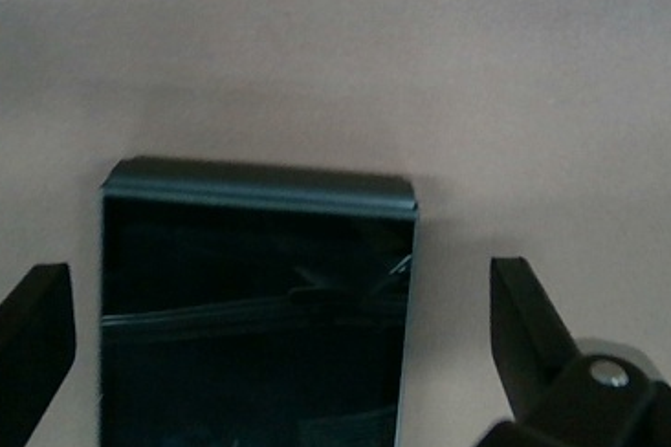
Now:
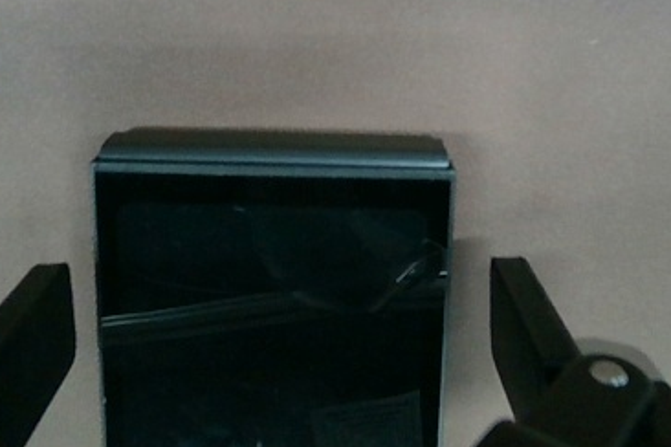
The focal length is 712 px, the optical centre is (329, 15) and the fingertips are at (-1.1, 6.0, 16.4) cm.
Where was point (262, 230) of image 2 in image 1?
[251, 249]
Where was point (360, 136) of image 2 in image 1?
[341, 175]
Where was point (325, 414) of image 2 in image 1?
[314, 425]
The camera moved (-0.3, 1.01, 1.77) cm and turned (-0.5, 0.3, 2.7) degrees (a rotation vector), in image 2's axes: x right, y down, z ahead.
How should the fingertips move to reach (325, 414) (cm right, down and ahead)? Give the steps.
Same point in image 1: (314, 425)
Lens distortion: small
With the camera's turn undone = (314, 425) rotated by (0.5, -0.3, -2.7) degrees = (329, 417)
Shift in x = 329 - 325 = 4 px, too small to triangulate
Depth by eye ~ 14.6 cm
Right of the camera = (x - centre x) * depth / focal length = (325 - 329) * 14.6 / 712 = -0.1 cm
Down from the camera = (y - centre y) * depth / focal length = (414 - 15) * 14.6 / 712 = 8.2 cm
Offset = (right, down, depth) - fingertips = (-0.1, 8.2, 14.6) - (-1.1, 6.0, 16.4) = (1.0, 2.2, -1.8) cm
Is that point where the fingertips would close? no
